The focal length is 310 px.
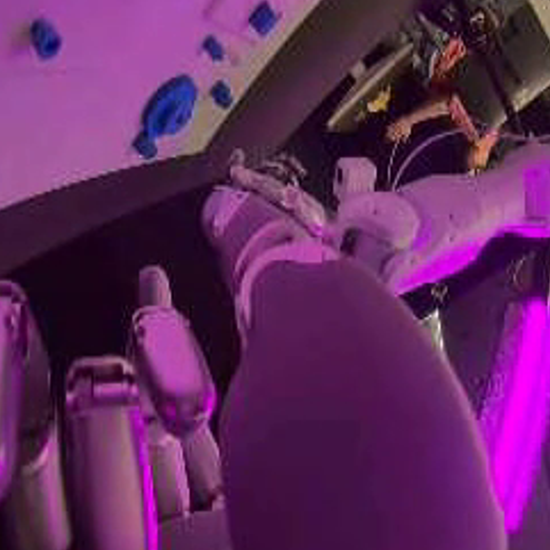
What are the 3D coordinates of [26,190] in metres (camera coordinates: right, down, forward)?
(-0.199, -0.063, 0.197)

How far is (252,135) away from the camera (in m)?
0.601

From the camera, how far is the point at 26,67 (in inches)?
4.94

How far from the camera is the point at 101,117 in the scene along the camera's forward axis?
219 mm

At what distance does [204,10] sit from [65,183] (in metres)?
0.173

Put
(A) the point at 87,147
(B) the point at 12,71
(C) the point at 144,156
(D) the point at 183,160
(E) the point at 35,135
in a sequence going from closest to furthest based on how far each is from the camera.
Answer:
(B) the point at 12,71 → (E) the point at 35,135 → (A) the point at 87,147 → (C) the point at 144,156 → (D) the point at 183,160

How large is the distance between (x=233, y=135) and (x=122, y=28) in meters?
0.360

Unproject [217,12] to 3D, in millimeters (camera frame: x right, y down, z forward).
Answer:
(-42, -178, 224)

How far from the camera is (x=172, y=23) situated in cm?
20.1

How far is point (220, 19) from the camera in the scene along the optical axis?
0.235 m

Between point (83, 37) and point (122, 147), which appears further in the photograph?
point (122, 147)

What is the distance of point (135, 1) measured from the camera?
0.158 metres

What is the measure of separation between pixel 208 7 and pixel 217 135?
0.836ft

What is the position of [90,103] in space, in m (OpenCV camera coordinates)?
(-0.136, -0.109, 0.196)

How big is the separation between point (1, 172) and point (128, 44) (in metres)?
0.116

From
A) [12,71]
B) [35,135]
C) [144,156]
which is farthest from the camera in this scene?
[144,156]

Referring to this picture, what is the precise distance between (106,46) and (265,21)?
14.7cm

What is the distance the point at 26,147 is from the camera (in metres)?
0.167

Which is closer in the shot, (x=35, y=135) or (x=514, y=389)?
(x=35, y=135)

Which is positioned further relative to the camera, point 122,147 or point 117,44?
point 122,147

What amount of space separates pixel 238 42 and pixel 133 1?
151 mm

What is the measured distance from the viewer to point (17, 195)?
0.623 feet

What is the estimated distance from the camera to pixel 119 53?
183 mm
